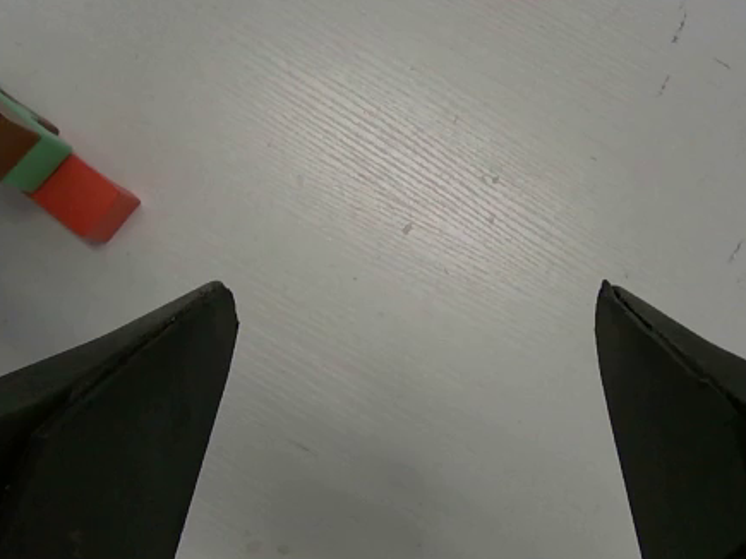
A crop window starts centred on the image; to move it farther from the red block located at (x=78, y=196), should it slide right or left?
right
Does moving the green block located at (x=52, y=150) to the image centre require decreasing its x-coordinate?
no
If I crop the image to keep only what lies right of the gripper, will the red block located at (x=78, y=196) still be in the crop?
no
